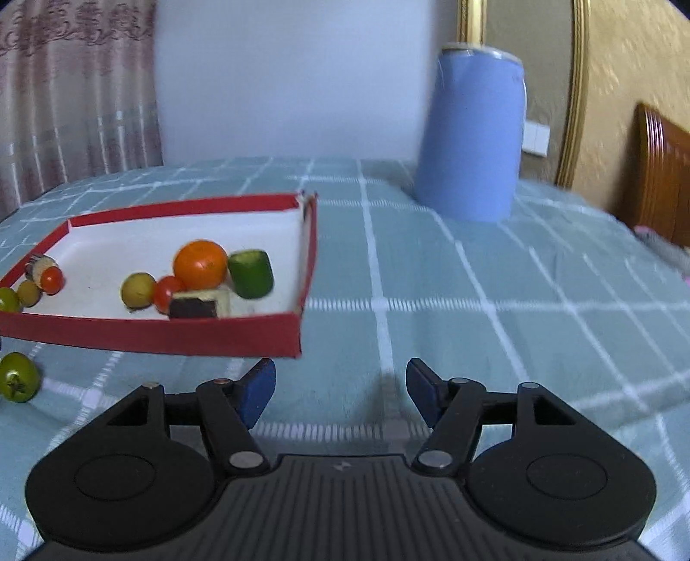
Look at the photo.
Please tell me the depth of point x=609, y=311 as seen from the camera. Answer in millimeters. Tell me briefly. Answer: 233 millimeters from the camera.
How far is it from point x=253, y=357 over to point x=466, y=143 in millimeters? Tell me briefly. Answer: It comes to 339 millimeters.
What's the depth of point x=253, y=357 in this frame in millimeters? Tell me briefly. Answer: I'd estimate 187 millimeters.
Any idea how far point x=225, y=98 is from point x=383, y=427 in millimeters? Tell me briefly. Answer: Estimated: 1269 millimeters.
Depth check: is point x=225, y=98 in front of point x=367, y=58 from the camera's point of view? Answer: No.
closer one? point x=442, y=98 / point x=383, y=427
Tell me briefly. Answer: It looks like point x=383, y=427 is nearer.
